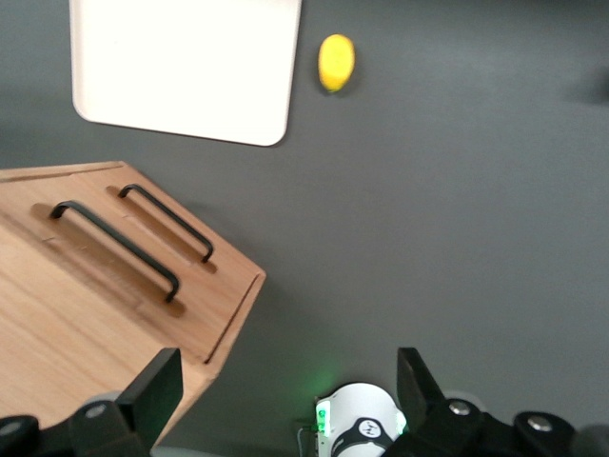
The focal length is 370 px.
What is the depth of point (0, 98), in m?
0.66
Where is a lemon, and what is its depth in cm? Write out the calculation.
Pixel: (335, 63)
Edges: (336, 33), (336, 91)
Apparent span = 91 - 33 = 58 px
Real span: about 8.7 cm
Depth = focal length * real span / apparent span = 370 * 8.7 / 58 = 55.5 cm
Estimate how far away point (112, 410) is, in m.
0.10
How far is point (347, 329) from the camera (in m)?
0.74
